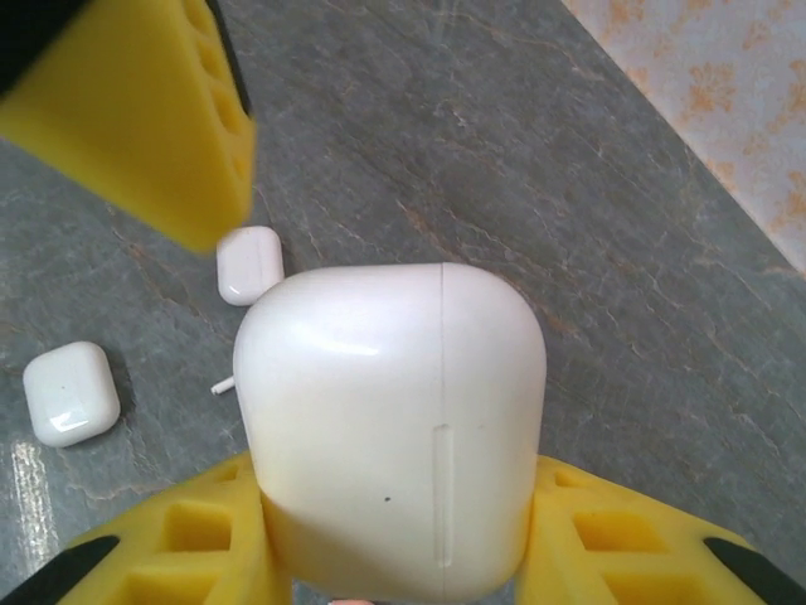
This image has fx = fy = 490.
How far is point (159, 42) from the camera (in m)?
0.091
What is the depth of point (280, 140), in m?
0.418
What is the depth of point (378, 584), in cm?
6.9
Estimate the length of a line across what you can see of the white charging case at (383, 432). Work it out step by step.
Physical size ~ 4.0 cm
Opposite edges: (247, 432), (538, 432)
Apparent size = 538 - 247 = 291 px
